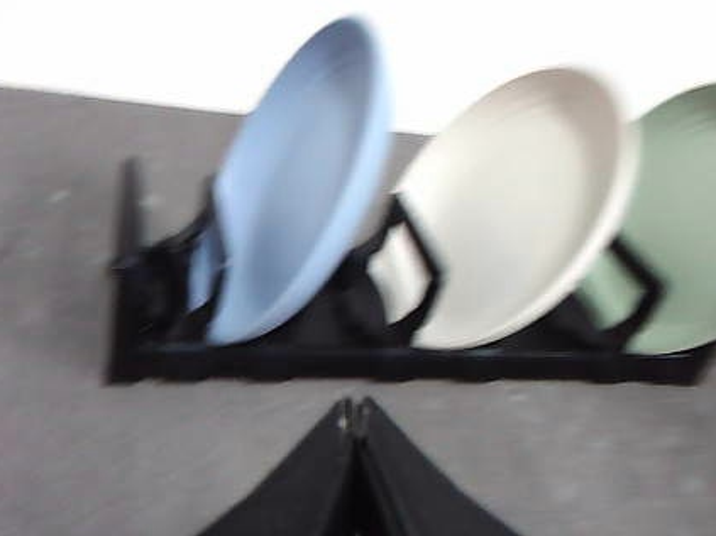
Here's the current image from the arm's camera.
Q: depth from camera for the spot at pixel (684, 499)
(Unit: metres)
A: 0.441 metres
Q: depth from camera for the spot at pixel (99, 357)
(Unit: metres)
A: 0.428 metres
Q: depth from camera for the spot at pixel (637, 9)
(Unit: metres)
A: 0.817 metres
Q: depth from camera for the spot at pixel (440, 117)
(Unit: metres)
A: 0.837 metres
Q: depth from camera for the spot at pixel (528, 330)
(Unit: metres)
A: 0.547 metres
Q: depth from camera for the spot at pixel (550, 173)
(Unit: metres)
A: 0.492 metres
